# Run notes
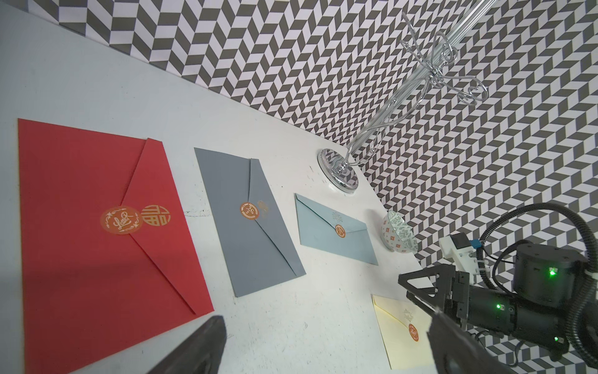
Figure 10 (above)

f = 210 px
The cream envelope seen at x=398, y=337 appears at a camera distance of 38 centimeters.
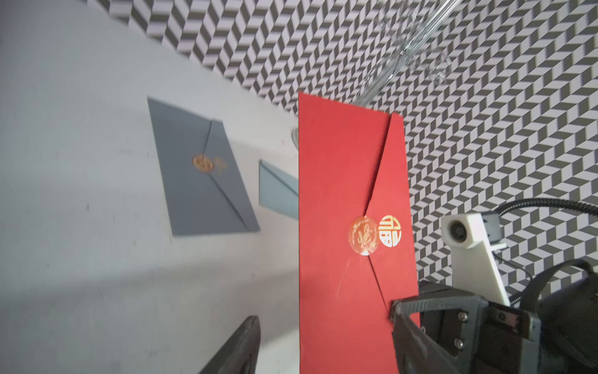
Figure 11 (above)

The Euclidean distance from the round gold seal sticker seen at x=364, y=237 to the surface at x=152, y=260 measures 21 centimeters.
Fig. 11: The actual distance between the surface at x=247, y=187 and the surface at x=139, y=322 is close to 22 centimeters.
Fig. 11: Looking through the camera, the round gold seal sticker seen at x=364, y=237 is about 17 centimeters away.
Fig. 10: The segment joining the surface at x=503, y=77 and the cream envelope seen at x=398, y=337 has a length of 70 centimeters.
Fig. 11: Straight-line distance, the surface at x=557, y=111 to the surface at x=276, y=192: 68 centimeters.
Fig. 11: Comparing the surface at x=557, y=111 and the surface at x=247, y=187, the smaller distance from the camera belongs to the surface at x=247, y=187.
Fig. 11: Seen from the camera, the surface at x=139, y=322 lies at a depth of 18 centimeters.
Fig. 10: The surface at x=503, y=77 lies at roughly 58 centimeters from the camera.
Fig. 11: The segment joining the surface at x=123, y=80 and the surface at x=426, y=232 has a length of 76 centimeters.
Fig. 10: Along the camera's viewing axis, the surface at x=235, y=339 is 22 centimeters out.
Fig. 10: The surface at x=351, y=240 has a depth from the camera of 47 centimeters.
